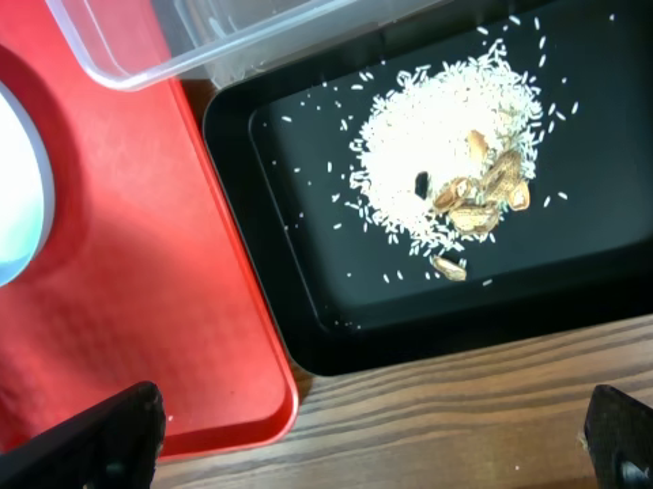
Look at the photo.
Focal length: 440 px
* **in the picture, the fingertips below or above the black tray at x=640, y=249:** below
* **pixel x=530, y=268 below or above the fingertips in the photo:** above
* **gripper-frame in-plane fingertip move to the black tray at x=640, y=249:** right: 0.162 meters / down: 0.043 meters
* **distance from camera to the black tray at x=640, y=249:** 0.268 meters
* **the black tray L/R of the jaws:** right
